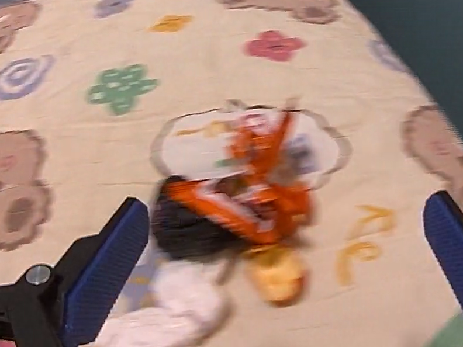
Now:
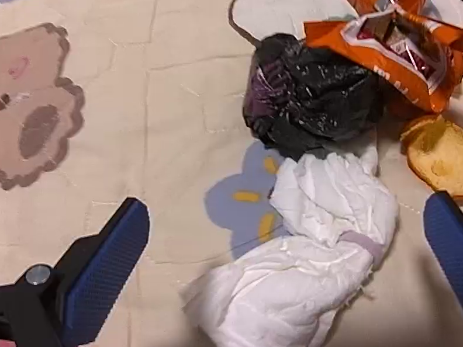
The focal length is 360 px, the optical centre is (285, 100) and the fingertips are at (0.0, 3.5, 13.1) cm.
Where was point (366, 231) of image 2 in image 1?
[200, 312]
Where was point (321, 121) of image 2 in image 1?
[182, 242]
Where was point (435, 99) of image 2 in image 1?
[269, 234]
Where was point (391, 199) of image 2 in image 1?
[218, 296]
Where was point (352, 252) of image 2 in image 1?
[186, 322]
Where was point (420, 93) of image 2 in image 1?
[250, 231]
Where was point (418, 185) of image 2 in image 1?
[253, 289]
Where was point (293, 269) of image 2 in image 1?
[153, 325]
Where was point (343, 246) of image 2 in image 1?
[183, 318]
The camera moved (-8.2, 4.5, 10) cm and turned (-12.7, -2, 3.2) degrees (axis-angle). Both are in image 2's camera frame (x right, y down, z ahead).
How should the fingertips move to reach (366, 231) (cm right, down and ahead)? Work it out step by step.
Match in image 1: (200, 312)
Lens distortion: too large to triangulate
Depth by eye ≈ 15.0 cm
Right of the camera ≈ 3.6 cm
Down from the camera ≈ 5.9 cm
From the fingertips = (right, down, depth) - fingertips = (3.6, 5.9, 15.0) - (0.0, 3.5, 13.1) = (3.6, 2.4, 1.9) cm
Would closing now pinch that exact spot? no
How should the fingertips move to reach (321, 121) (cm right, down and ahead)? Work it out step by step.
Match in image 1: (182, 242)
Lens distortion: too large to triangulate
Depth by eye ≈ 17.4 cm
Right of the camera = (x - centre x) * depth / focal length = (321 - 285) * 17.4 / 360 = 1.7 cm
Down from the camera = (y - centre y) * depth / focal length = (121 - 100) * 17.4 / 360 = 1.0 cm
From the fingertips = (right, down, depth) - fingertips = (1.7, 1.0, 17.4) - (0.0, 3.5, 13.1) = (1.7, -2.5, 4.3) cm
Would closing now pinch that exact spot? no
